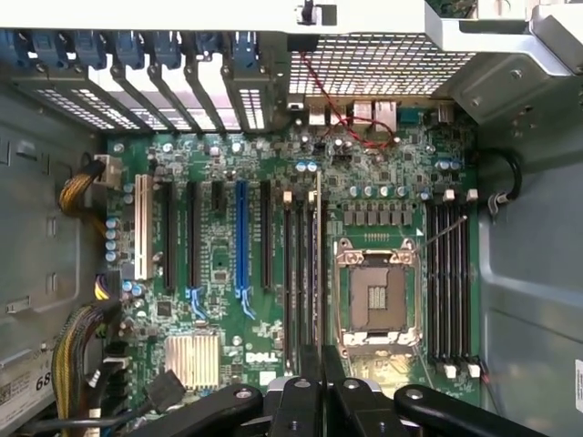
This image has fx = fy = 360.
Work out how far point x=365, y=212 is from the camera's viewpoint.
It's 31.3 centimeters away.
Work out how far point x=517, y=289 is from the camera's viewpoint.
It's 27.0 centimeters away.
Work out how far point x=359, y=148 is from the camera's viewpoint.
It's 31.6 centimeters away.
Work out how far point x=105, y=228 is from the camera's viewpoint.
It's 30.2 centimeters away.
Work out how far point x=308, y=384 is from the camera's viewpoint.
It's 10.2 centimeters away.
